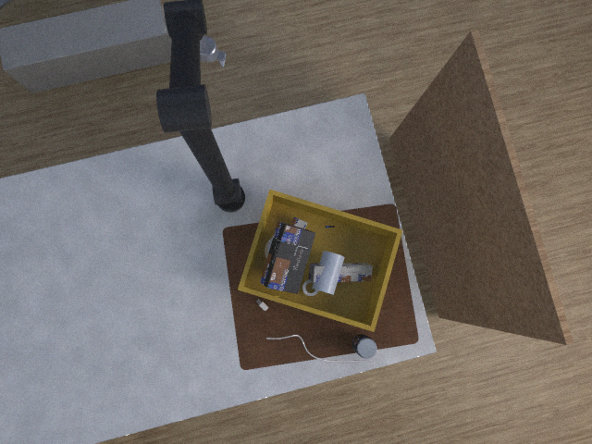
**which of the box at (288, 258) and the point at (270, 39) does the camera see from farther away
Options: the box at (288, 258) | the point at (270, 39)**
the point at (270, 39)

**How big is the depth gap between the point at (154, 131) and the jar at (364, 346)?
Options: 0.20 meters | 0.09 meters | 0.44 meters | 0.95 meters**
0.95 meters

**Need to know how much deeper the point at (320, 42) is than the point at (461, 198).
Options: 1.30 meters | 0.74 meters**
0.74 meters

